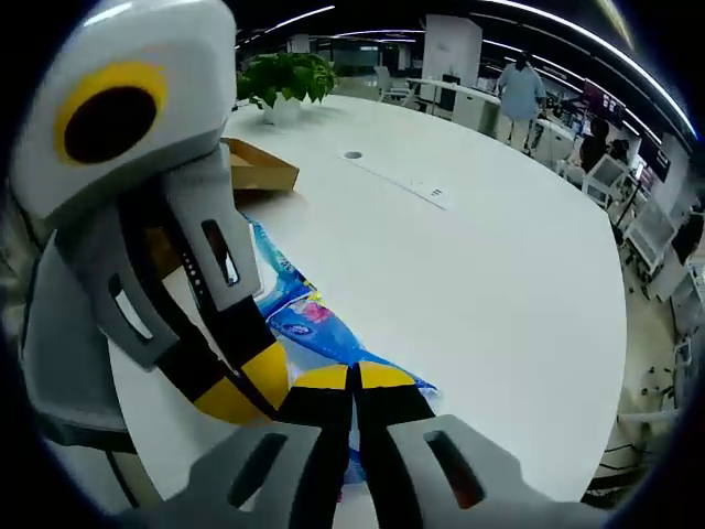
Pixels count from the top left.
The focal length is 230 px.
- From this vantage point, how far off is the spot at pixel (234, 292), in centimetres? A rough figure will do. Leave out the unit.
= 8
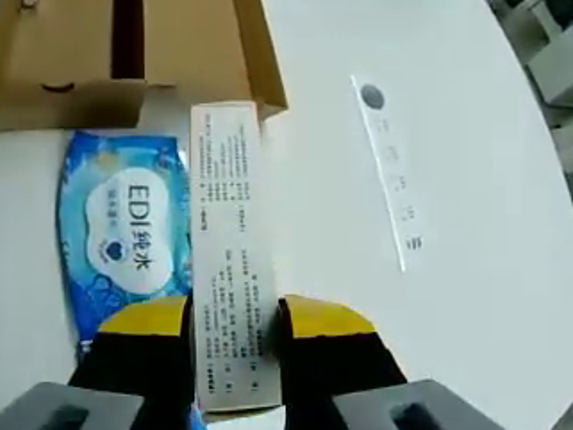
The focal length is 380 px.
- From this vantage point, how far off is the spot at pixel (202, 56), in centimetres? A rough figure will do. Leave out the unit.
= 35
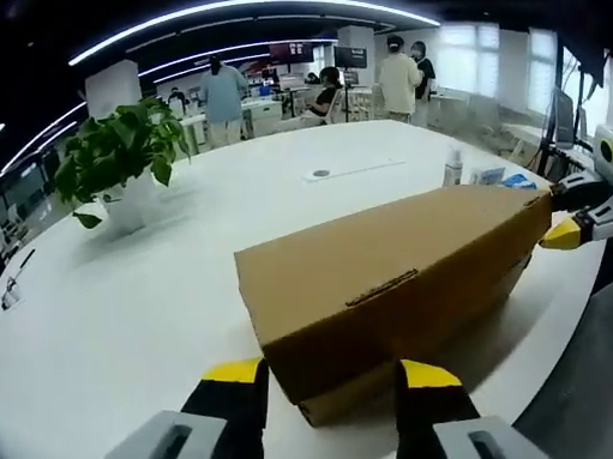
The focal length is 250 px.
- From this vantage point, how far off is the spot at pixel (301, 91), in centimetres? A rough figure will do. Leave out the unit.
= 291
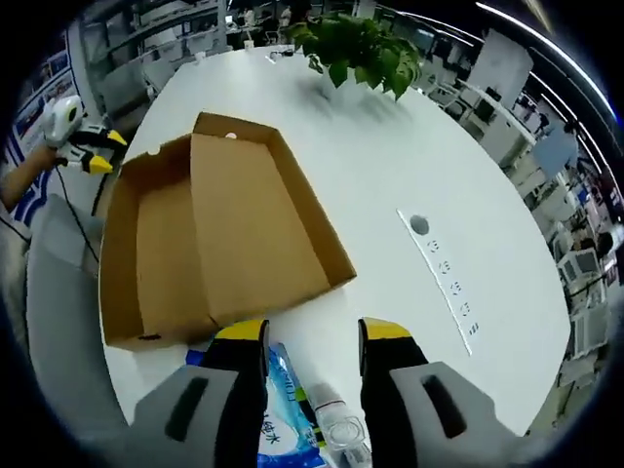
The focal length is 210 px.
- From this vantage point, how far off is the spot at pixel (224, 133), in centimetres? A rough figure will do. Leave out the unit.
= 30
